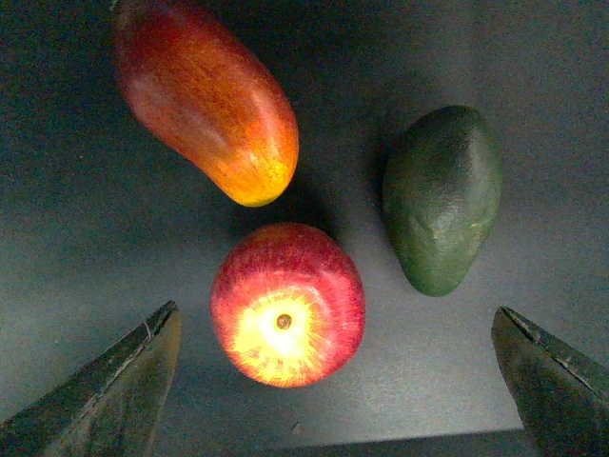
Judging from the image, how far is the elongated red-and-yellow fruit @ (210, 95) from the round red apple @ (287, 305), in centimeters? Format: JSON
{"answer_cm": 10.0}
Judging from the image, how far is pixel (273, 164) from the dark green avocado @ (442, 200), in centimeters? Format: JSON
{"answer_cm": 8.0}
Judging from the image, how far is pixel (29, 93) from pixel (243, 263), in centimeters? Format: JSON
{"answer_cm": 18.2}
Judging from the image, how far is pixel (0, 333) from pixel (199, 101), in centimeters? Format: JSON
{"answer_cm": 21.2}
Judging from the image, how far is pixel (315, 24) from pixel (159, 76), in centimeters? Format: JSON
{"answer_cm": 10.1}
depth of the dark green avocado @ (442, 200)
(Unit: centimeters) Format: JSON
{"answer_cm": 17.1}
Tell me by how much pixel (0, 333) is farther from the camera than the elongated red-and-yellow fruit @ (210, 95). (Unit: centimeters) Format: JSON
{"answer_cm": 7.7}
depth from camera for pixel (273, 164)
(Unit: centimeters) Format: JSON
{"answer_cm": 18.1}
